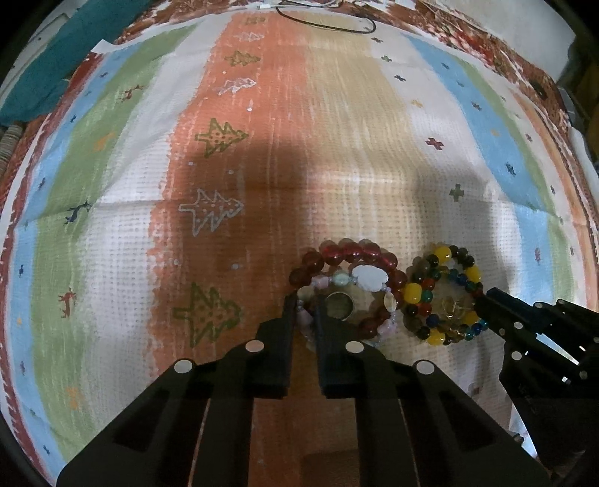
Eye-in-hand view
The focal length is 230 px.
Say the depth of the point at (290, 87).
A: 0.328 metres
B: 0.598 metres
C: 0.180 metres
C

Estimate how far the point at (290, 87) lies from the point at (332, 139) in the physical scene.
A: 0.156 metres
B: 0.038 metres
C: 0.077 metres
C

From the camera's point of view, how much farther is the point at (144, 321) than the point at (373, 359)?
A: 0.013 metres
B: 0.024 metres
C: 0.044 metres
C

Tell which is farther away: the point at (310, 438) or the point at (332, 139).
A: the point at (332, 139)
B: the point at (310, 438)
A

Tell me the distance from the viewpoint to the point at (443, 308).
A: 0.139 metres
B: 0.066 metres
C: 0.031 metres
A

